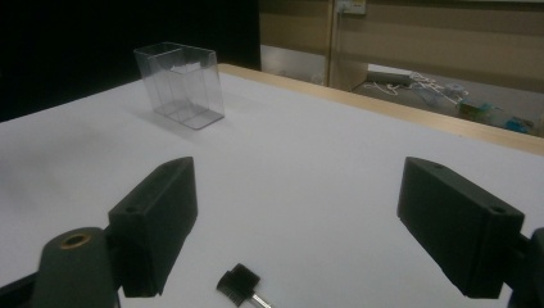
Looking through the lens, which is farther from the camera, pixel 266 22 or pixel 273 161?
pixel 266 22

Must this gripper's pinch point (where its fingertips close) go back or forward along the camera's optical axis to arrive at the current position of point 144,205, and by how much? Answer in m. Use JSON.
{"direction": "back", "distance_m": 0.058}

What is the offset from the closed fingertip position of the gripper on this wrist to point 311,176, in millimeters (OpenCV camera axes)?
(35, 19, 199)

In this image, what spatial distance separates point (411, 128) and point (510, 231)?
1.151ft

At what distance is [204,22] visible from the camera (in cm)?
111.3

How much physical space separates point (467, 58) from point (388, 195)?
4.510 ft

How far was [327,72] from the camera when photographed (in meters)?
1.821

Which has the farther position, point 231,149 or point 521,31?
point 521,31

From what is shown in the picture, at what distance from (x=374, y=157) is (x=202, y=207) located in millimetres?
206

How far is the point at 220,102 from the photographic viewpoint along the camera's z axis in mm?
423

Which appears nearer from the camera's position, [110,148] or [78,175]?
[78,175]

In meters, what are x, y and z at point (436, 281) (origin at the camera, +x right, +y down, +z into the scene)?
(0.122, 0.094, 0.204)

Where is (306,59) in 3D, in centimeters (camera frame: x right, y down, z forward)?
(30.5, -83.2, 246.3)

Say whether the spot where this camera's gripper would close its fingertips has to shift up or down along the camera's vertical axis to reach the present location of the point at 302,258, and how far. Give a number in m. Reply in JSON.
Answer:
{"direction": "down", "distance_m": 0.079}

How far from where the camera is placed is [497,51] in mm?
1202

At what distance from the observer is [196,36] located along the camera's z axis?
1.110 m

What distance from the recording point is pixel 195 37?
1.109 metres

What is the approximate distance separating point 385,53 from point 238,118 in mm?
1395

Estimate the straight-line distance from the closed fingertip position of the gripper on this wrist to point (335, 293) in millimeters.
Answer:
136

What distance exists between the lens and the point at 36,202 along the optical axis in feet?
0.983

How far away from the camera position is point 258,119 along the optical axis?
428 mm

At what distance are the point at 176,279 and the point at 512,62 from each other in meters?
1.551

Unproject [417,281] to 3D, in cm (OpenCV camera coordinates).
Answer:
(10.9, 9.5, 20.6)

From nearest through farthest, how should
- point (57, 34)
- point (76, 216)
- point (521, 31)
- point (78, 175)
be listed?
point (76, 216)
point (78, 175)
point (57, 34)
point (521, 31)

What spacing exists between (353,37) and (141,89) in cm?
140.3

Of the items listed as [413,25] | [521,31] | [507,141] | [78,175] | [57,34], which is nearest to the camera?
[78,175]

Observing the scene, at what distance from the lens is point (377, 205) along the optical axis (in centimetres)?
27.0
